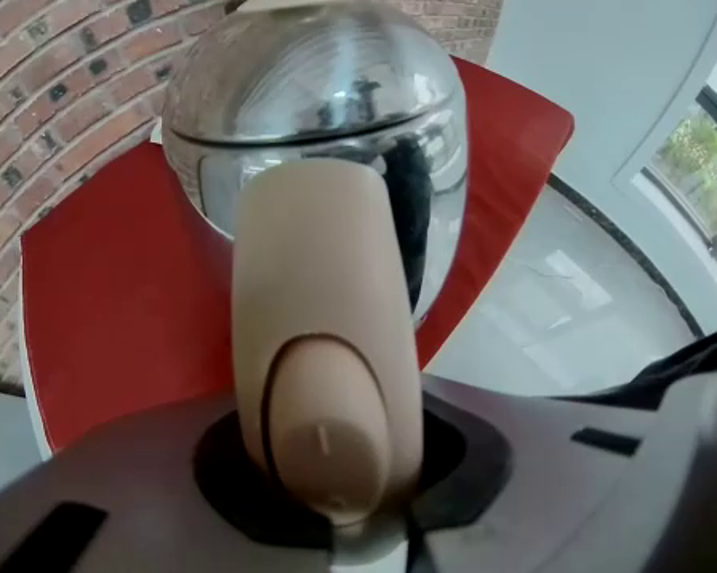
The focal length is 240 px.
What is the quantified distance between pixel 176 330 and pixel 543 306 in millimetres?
1359

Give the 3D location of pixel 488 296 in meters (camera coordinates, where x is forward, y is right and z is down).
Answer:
(1.044, 0.590, 0.060)

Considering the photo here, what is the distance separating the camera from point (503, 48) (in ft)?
2.917

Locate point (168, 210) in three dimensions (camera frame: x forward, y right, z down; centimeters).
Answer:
(26.4, -26.1, -9.6)

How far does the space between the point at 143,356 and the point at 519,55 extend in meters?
1.934

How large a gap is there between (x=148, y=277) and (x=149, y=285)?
0.47 inches

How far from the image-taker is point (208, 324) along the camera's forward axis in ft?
0.715

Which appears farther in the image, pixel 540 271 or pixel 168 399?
pixel 540 271

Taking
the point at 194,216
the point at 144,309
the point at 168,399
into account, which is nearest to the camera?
the point at 168,399

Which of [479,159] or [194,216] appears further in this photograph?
[479,159]

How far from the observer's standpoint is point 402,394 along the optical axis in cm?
6.9

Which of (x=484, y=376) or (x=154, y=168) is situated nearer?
(x=154, y=168)

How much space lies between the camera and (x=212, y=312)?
22.2 centimetres

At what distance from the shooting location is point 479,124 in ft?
1.188

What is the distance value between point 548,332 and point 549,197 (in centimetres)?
90.5

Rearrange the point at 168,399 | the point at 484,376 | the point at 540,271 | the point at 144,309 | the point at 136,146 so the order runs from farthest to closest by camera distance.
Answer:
the point at 540,271 → the point at 484,376 → the point at 136,146 → the point at 144,309 → the point at 168,399

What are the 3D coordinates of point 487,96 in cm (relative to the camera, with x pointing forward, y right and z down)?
(41.1, 30.5, -41.5)

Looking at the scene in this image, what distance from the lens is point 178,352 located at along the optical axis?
205mm

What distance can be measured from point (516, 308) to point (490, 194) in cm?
94.4

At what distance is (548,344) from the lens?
3.198ft

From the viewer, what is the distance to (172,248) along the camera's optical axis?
244 mm

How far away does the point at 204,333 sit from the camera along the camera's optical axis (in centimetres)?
21.4

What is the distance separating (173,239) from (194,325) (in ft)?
0.397
